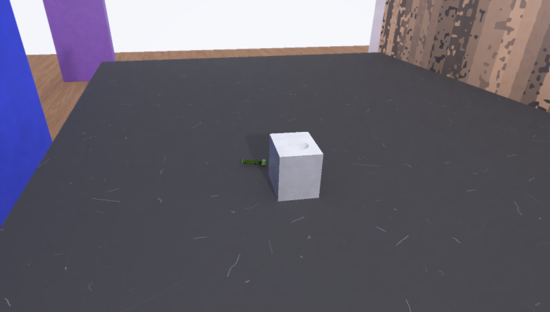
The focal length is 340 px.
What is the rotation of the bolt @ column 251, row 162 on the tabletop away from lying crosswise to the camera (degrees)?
7
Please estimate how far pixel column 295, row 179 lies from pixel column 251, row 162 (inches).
4.0
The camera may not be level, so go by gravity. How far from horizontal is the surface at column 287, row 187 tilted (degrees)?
90
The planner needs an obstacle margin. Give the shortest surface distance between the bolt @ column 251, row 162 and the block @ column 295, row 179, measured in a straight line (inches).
0.7
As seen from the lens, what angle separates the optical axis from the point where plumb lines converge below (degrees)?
62
